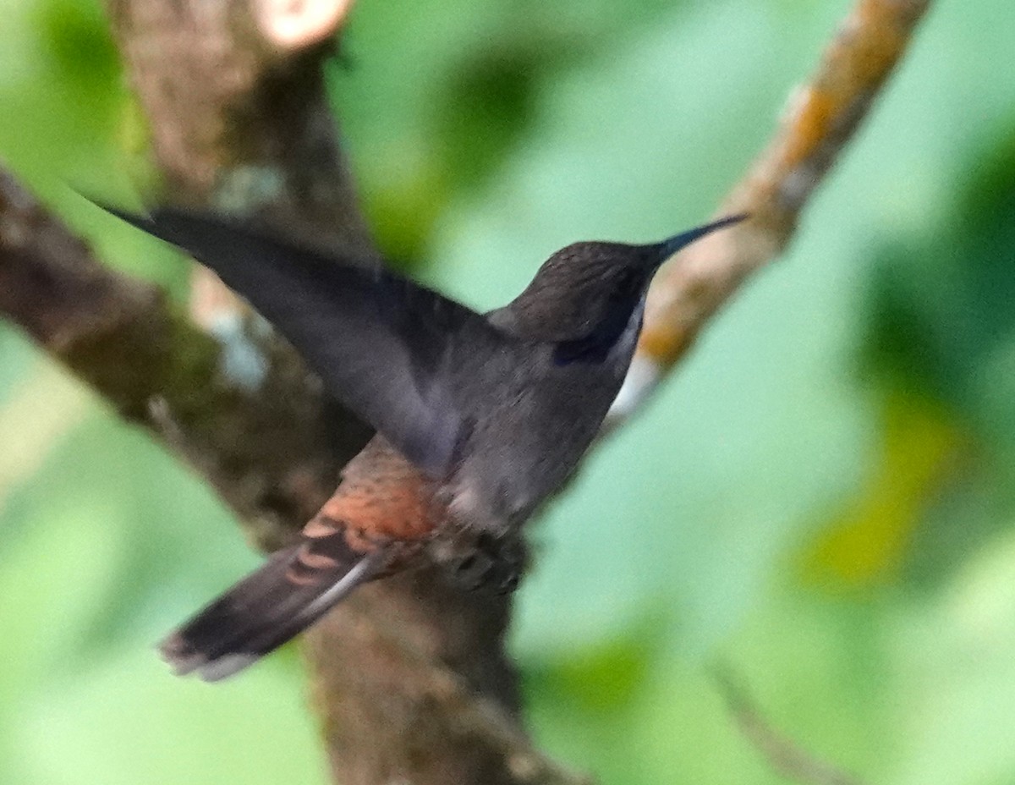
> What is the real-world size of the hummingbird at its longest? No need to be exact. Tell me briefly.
around 4 inches
